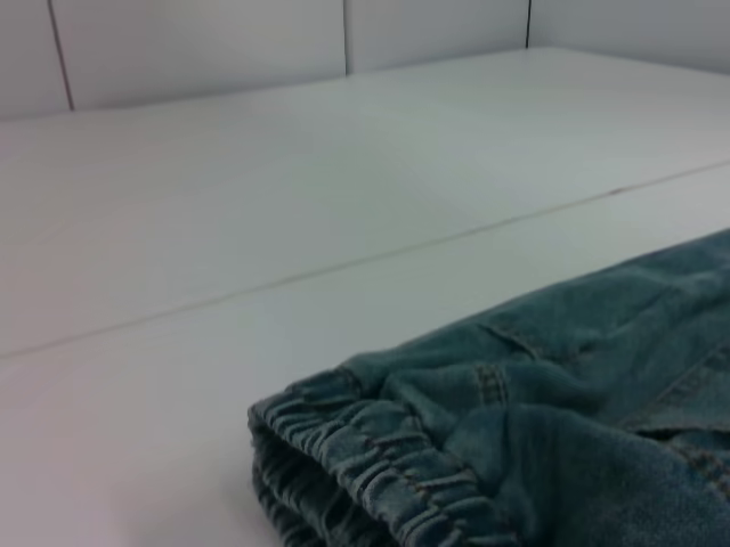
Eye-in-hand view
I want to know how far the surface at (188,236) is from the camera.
approximately 19.8 in

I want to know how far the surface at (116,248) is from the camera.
approximately 19.1 in

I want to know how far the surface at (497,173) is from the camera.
approximately 24.1 in

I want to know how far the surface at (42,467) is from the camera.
approximately 11.2 in

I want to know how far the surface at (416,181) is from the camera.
approximately 23.6 in

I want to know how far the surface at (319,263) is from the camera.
approximately 17.8 in

